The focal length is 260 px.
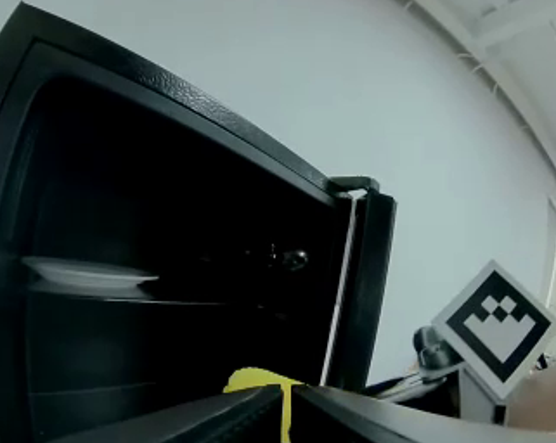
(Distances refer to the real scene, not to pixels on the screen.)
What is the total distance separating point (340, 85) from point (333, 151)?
13.31 inches

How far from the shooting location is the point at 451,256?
139.2 centimetres

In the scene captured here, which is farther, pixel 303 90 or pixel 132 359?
pixel 303 90

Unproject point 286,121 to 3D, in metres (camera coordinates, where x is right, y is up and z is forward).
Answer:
(0.033, 0.403, 1.034)

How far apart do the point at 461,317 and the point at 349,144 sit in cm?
111.2

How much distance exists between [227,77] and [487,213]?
1.871 metres

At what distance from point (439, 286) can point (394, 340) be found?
0.441 metres

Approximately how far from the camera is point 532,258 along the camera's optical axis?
1957mm

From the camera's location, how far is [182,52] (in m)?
0.887

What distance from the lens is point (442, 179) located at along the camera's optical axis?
138.8 cm

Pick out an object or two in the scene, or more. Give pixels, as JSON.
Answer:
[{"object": "white plate", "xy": [89, 274]}, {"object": "corn", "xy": [252, 381]}]

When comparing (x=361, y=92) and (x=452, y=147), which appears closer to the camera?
(x=361, y=92)

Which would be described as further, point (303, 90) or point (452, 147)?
point (452, 147)

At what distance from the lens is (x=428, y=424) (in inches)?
2.30

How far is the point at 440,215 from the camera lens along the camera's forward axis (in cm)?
136.4

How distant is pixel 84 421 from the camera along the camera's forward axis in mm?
310

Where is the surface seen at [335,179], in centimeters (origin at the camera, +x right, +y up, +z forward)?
(7.5, 5.7, 34.1)

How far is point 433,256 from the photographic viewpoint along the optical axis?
1329 millimetres
